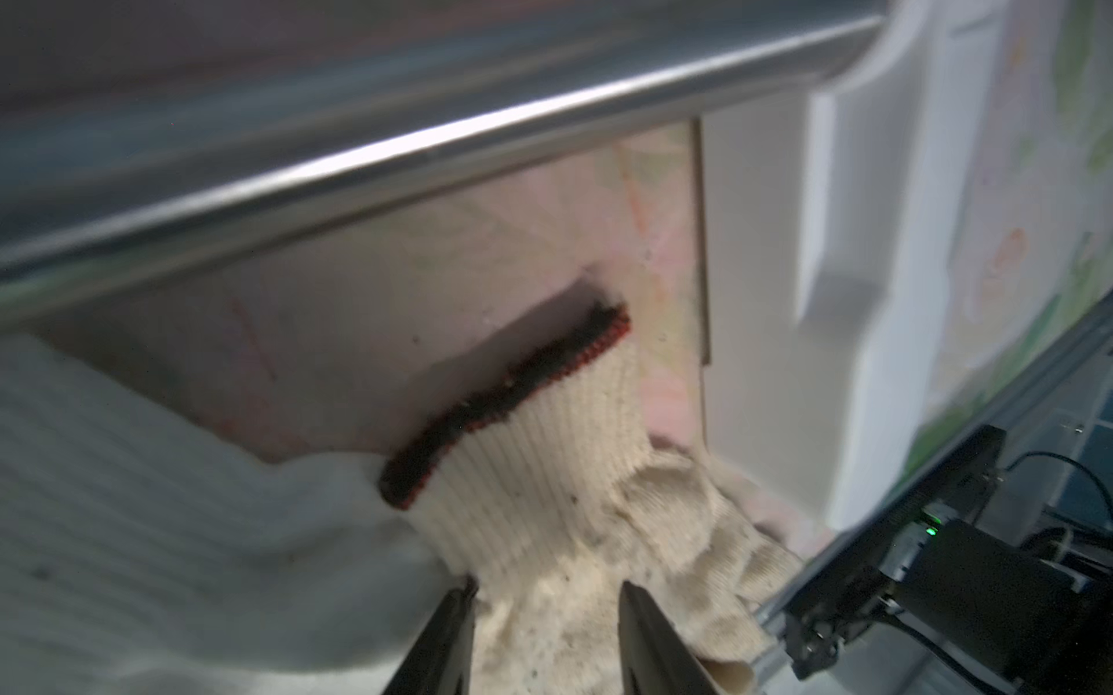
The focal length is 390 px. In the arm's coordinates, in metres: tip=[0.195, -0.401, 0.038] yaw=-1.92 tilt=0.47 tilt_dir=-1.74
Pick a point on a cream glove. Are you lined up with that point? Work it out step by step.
Cream glove: pixel (535, 486)
Spot straight below the gripper: (527, 562)
Error right in the picture: about 0.004 m
Error up in the picture: about 0.022 m
Picture right, in the arm's axes = (cos(yaw), sin(yaw)) = (cos(-1.92), sin(-1.92)) = (-0.342, -0.940)
Picture up, in the arm's axes = (-sin(yaw), cos(yaw)) = (0.940, -0.342)
Move = error right * picture right + error up * picture up = 0.004 * (-0.342, -0.940) + 0.022 * (0.940, -0.342) = (0.019, -0.011) m
Goal = tip + move = (0.195, -0.401) + (0.019, -0.011) = (0.214, -0.412) m
Length of the move = sqrt(0.019^2 + (-0.011)^2) = 0.022 m
Lined up (within 0.02 m)? 0.022 >= 0.02, so no
